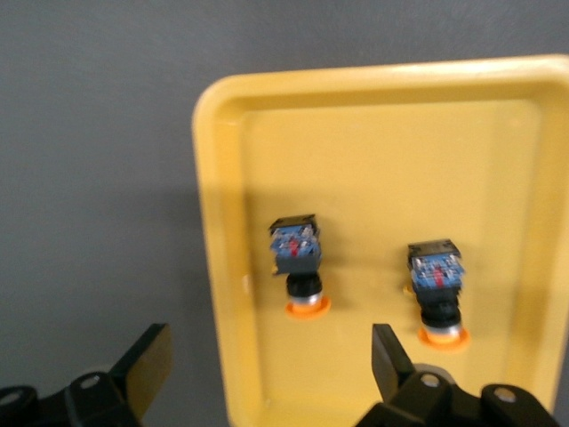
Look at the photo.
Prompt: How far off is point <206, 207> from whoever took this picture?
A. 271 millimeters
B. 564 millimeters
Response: A

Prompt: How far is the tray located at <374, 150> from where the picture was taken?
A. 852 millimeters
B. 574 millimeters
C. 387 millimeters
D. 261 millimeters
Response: D

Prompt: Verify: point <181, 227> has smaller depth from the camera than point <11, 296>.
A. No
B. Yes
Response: B

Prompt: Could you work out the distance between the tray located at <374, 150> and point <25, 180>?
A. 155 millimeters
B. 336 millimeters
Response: B

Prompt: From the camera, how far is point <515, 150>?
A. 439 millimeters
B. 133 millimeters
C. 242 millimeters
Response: C

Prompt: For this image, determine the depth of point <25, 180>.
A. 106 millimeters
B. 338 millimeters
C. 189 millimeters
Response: B

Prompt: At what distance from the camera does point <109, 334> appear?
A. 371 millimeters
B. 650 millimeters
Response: A

